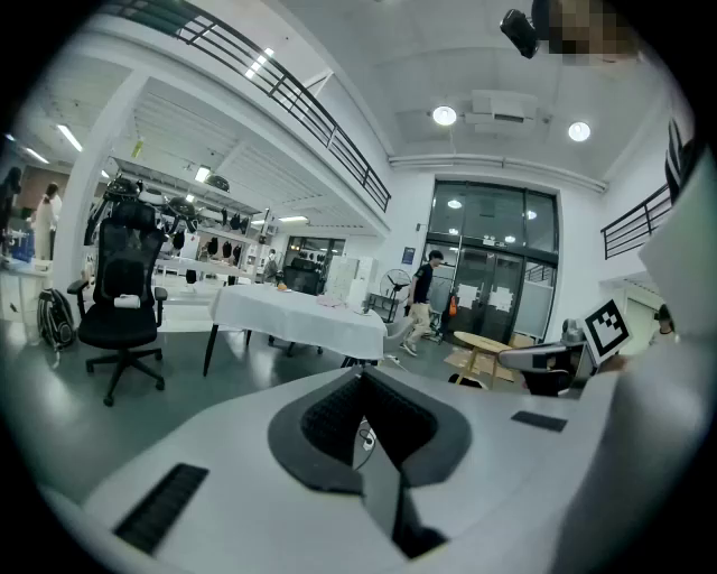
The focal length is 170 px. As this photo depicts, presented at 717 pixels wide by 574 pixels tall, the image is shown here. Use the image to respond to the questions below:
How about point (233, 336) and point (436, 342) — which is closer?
point (233, 336)

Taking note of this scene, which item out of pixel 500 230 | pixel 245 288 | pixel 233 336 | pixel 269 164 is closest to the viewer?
pixel 245 288

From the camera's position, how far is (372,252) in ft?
15.688

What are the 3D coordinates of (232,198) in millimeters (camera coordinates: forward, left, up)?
(1503, 1419, 975)

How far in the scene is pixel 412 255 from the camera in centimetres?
424.6

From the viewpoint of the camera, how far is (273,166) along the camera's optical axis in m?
2.419

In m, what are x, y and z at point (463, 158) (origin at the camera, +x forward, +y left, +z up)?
(3.352, -2.695, 3.314)

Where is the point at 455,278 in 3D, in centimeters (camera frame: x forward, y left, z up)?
(388.9, -239.9, 18.6)

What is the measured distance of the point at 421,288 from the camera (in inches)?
104.84

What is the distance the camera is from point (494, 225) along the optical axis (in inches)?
138.75

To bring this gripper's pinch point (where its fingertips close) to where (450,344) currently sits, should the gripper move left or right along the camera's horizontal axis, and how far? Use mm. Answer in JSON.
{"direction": "right", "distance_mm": 2208}

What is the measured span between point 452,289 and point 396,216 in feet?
8.255

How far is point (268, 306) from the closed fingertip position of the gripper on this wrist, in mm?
985

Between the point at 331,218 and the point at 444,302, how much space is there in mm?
3882

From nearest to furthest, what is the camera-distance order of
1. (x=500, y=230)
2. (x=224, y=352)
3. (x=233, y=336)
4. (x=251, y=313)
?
(x=251, y=313)
(x=224, y=352)
(x=233, y=336)
(x=500, y=230)

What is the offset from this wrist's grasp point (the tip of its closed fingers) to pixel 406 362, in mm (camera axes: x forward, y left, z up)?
(2126, -656, -1039)

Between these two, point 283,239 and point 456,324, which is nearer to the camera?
point 456,324

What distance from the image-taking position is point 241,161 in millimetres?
2252

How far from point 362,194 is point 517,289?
4.171m

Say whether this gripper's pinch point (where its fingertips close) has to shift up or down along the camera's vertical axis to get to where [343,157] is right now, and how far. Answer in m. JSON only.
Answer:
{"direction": "up", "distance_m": 2.555}

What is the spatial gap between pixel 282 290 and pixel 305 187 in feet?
9.000

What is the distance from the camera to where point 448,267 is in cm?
398.7

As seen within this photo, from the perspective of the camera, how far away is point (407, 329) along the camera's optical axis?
1.222m

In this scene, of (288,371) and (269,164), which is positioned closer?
(288,371)

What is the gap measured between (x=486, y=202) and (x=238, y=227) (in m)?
5.607

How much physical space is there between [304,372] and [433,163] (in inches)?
214.60

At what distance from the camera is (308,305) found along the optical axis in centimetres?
114.1
